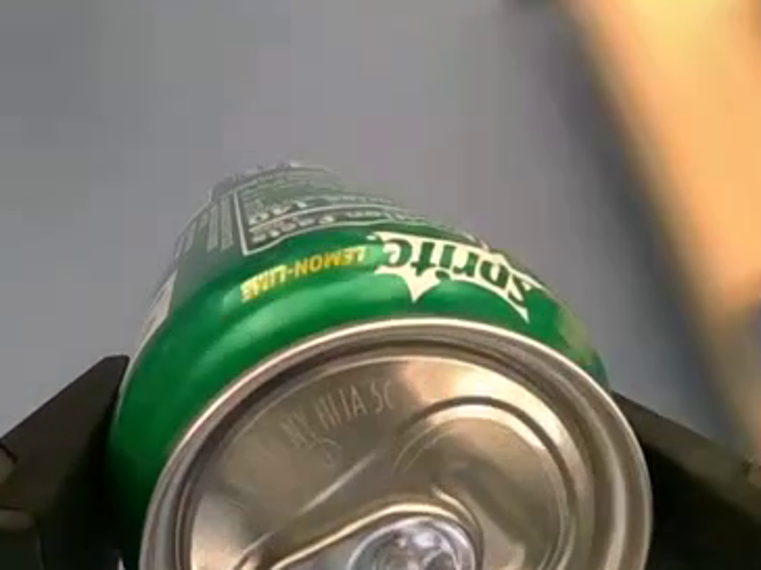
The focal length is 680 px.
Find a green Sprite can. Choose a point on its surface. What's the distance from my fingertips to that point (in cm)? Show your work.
Where the fingertips would meet: pixel (366, 409), depth: about 10.9 cm
Green Sprite can: pixel (377, 464), depth: about 7.1 cm
Ahead = object depth - fingertip depth = 7.1 - 10.9 = -3.8 cm
Right of the fingertips: about -0.3 cm
Down from the fingertips: about -0.1 cm
Distance = sqrt(ahead^2 + right^2 + down^2) = sqrt((-3.8)^2 + (-0.3)^2 + (-0.1)^2) = 3.8 cm
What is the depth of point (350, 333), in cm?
6.6
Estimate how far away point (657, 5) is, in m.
0.261
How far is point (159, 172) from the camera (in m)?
0.284
